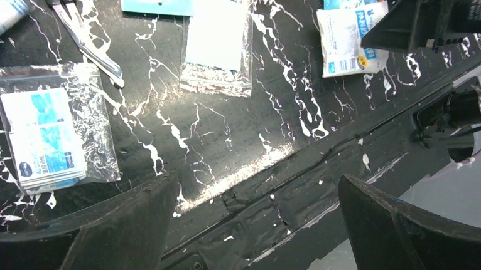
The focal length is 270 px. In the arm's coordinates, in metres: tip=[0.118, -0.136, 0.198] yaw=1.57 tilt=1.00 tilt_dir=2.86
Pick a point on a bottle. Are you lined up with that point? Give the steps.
Bottle: pixel (16, 12)
Going straight down, the gripper lands at: (196, 171)
Offset right in the image ~ -0.170 m
Offset up in the image ~ 0.149 m
Image right, in the arm's axes = (cos(yaw), sin(yaw)) = (cos(1.57), sin(1.57)) = (0.001, 1.000)
Image up, in the arm's axes = (-sin(yaw), cos(yaw)) = (-1.000, 0.001)
Move = offset right * image right + offset up * image up = -0.170 * (0.001, 1.000) + 0.149 * (-1.000, 0.001) = (-0.149, -0.170) m
New position = tip + move = (0.118, -0.136) + (-0.149, -0.170) = (-0.031, -0.306) m
Distance to move = sqrt((-0.149)**2 + (-0.170)**2) = 0.226 m
Lined up (within 0.02 m)? 0.226 >= 0.02, so no
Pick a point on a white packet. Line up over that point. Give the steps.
White packet: pixel (346, 23)
Going straight down, the gripper lands at: (196, 171)
Offset right in the image ~ 0.201 m
Offset up in the image ~ 0.208 m
Image right, in the arm's axes = (cos(yaw), sin(yaw)) = (cos(1.57), sin(1.57)) = (0.001, 1.000)
Image up, in the arm's axes = (-sin(yaw), cos(yaw)) = (-1.000, 0.001)
Move = offset right * image right + offset up * image up = 0.201 * (0.001, 1.000) + 0.208 * (-1.000, 0.001) = (-0.208, 0.201) m
New position = tip + move = (0.118, -0.136) + (-0.208, 0.201) = (-0.090, 0.065) m
Distance to move = sqrt((-0.208)**2 + 0.201**2) = 0.289 m
Already lined up (within 0.02 m)? 0.289 >= 0.02, so no
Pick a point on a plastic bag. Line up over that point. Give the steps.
Plastic bag: pixel (54, 117)
Going straight down, the gripper lands at: (196, 171)
Offset right in the image ~ -0.141 m
Offset up in the image ~ 0.055 m
Image right, in the arm's axes = (cos(yaw), sin(yaw)) = (cos(1.57), sin(1.57)) = (0.001, 1.000)
Image up, in the arm's axes = (-sin(yaw), cos(yaw)) = (-1.000, 0.001)
Move = offset right * image right + offset up * image up = -0.141 * (0.001, 1.000) + 0.055 * (-1.000, 0.001) = (-0.055, -0.141) m
New position = tip + move = (0.118, -0.136) + (-0.055, -0.141) = (0.063, -0.277) m
Distance to move = sqrt((-0.055)**2 + (-0.141)**2) = 0.151 m
Already lined up (within 0.02 m)? 0.151 >= 0.02, so no
